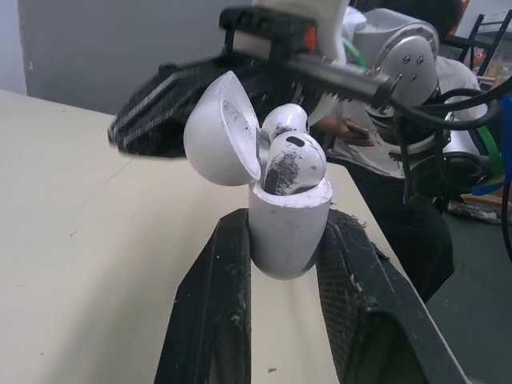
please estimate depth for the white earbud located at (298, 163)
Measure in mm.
About 70 millimeters
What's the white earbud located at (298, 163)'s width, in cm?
About 1.4 centimeters
